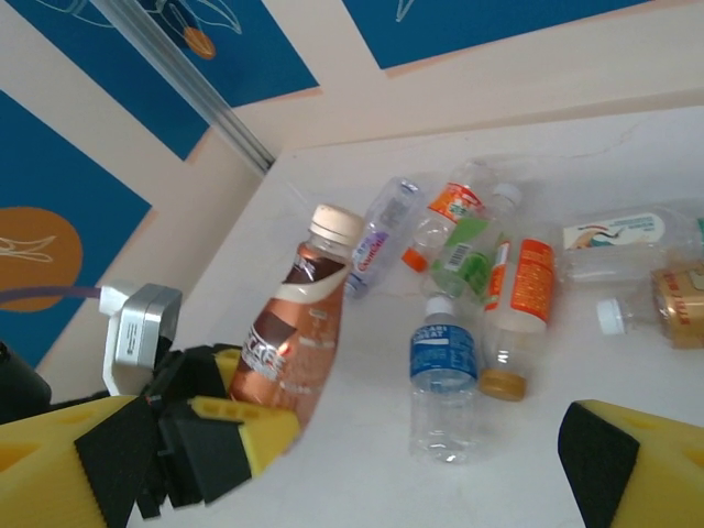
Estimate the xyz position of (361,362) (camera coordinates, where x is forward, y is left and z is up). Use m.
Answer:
(0.514, -0.014, -0.117)

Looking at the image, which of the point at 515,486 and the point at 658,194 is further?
the point at 658,194

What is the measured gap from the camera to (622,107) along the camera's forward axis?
0.516 metres

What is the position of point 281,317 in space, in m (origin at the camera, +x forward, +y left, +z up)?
(0.261, 0.041, -0.032)

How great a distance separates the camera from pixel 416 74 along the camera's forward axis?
1.984 feet

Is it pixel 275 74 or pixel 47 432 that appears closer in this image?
pixel 47 432

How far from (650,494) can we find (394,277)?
19.54 inches

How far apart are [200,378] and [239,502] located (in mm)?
265

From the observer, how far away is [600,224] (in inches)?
15.26

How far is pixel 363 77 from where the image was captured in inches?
25.67

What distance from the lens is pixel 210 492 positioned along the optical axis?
0.249 metres

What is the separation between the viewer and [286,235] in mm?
742

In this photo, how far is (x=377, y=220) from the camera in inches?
22.25

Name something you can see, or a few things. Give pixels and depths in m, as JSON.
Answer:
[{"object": "green-labelled bottle", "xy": [468, 249], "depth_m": 0.452}]

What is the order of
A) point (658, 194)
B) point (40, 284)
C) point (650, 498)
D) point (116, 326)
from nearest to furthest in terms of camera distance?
1. point (650, 498)
2. point (116, 326)
3. point (658, 194)
4. point (40, 284)

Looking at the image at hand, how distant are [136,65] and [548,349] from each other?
78.9cm

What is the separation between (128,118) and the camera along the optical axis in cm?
75.0

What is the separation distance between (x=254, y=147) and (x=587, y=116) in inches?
25.29
